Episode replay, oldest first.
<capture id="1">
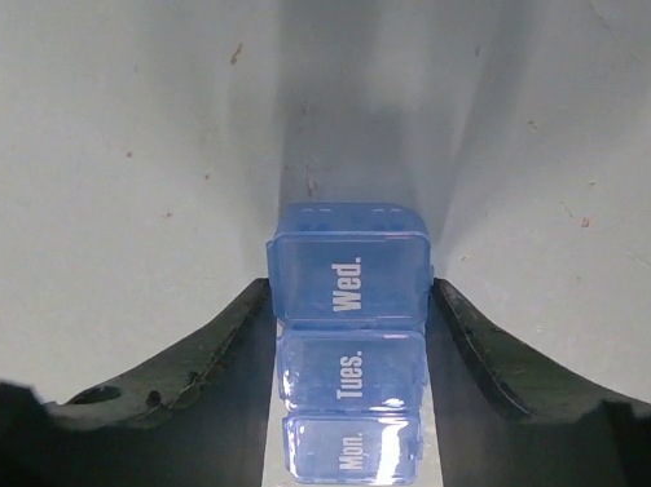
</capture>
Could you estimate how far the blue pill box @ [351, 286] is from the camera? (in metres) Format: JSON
{"estimate_m": 0.138}
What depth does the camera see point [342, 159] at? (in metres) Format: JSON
{"estimate_m": 0.147}
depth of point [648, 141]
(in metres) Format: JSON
{"estimate_m": 0.134}
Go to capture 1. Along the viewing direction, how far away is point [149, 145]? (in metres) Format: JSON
{"estimate_m": 0.153}
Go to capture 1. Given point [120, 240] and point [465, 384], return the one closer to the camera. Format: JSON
{"estimate": "point [465, 384]"}
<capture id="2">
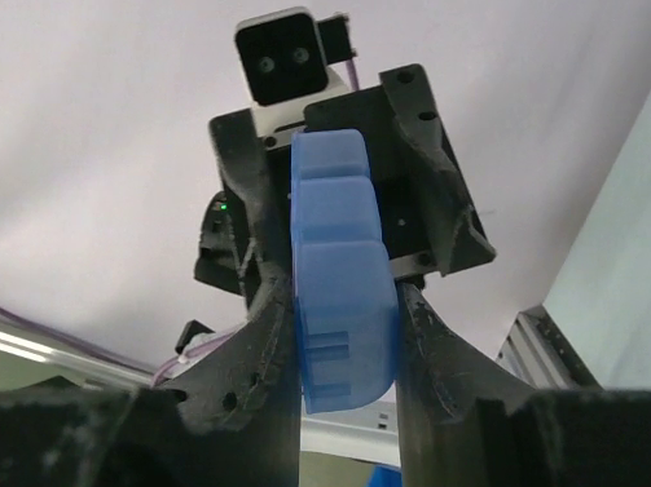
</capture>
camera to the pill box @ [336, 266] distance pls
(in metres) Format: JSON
{"estimate_m": 0.129}
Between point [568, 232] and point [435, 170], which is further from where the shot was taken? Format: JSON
{"estimate": "point [568, 232]"}
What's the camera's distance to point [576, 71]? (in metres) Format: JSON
{"estimate_m": 0.709}
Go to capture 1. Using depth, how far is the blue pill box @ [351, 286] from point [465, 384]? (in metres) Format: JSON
{"estimate_m": 0.047}
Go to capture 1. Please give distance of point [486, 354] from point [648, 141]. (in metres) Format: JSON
{"estimate_m": 0.081}
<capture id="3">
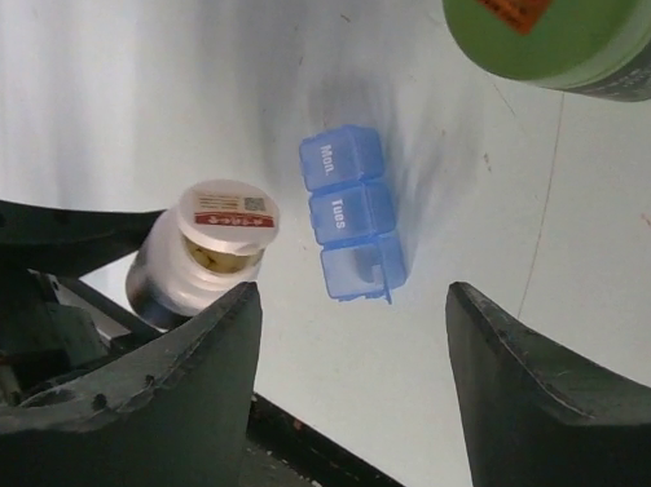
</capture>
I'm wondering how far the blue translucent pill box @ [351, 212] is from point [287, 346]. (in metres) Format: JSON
{"estimate_m": 0.120}
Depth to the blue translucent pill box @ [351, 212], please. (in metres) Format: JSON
{"estimate_m": 0.276}
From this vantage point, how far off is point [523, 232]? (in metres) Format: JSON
{"estimate_m": 0.242}
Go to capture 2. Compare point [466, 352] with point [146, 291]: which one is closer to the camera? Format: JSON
{"estimate": "point [466, 352]"}
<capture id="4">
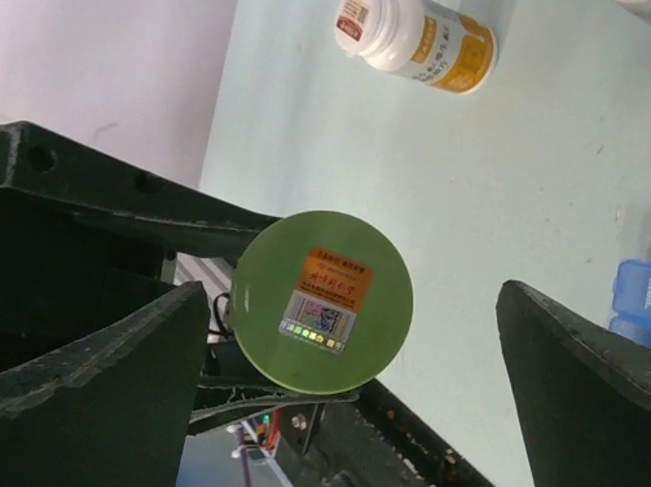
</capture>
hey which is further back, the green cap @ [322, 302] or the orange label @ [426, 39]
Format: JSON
{"estimate": "orange label"}
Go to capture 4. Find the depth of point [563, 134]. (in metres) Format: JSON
{"estimate_m": 0.322}
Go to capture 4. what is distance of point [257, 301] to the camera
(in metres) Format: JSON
{"estimate_m": 0.147}
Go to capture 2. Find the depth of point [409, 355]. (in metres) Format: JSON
{"estimate_m": 0.101}
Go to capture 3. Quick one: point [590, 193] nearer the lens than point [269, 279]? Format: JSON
{"estimate": true}
